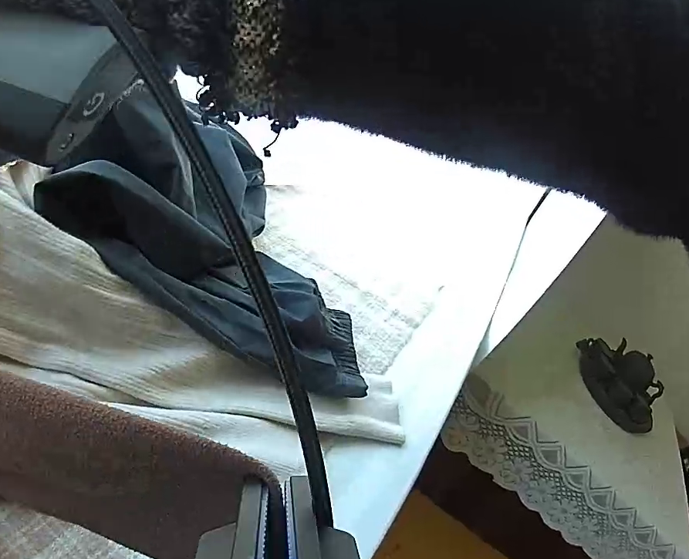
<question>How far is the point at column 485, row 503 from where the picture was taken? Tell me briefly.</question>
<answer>Looks like 0.872 m.</answer>
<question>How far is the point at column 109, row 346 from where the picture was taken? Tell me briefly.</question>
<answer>Looks like 0.276 m.</answer>
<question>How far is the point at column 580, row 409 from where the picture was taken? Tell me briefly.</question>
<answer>Looks like 0.886 m.</answer>
